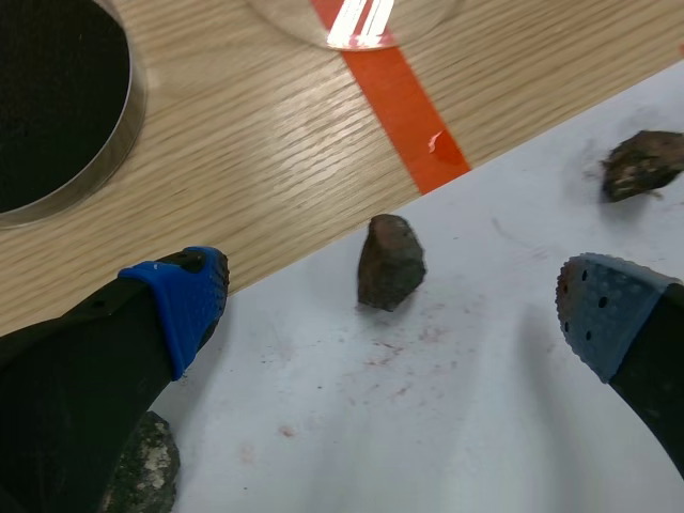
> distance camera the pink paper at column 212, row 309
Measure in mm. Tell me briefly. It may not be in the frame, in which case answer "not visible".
not visible
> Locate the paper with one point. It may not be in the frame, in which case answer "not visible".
column 428, row 429
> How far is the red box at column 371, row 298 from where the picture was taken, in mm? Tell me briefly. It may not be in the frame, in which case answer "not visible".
not visible
